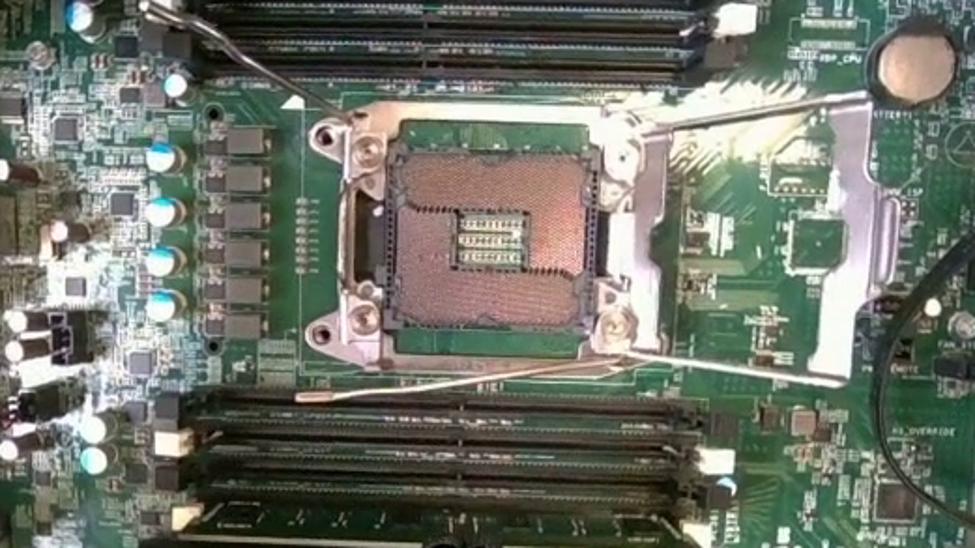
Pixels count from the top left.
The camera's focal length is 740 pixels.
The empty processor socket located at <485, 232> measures 5.6 centimetres across.
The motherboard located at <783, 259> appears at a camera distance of 20.5 centimetres.
